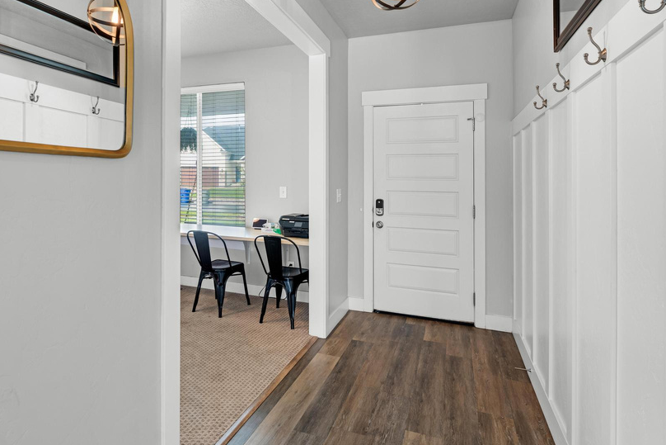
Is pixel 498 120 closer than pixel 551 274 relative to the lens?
No

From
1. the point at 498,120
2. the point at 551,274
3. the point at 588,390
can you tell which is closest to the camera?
the point at 588,390

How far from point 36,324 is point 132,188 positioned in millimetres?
463

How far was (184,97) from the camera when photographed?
4.34 metres

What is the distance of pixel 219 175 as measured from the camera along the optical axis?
4.33 metres

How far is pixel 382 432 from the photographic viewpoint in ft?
6.52

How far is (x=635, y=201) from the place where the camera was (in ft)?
3.64

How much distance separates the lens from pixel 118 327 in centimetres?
121

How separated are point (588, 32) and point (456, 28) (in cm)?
233

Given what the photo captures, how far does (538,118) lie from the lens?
2185 mm

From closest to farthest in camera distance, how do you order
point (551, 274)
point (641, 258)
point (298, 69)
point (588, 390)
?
1. point (641, 258)
2. point (588, 390)
3. point (551, 274)
4. point (298, 69)

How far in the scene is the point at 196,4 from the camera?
2.96 meters

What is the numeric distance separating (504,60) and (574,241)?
2.20 metres

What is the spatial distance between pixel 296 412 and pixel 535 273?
154 centimetres

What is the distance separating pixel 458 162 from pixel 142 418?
292 cm

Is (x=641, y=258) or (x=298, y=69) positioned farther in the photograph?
(x=298, y=69)

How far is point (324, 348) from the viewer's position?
2935 mm

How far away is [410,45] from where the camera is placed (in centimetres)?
342

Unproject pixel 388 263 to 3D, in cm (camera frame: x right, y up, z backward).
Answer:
(50, -37, -363)

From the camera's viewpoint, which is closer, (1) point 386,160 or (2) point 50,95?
(2) point 50,95

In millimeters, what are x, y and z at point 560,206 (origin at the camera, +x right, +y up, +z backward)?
(1021, 76, -1822)

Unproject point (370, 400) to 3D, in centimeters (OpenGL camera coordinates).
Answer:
(20, -98, -225)

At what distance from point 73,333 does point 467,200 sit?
3015 millimetres
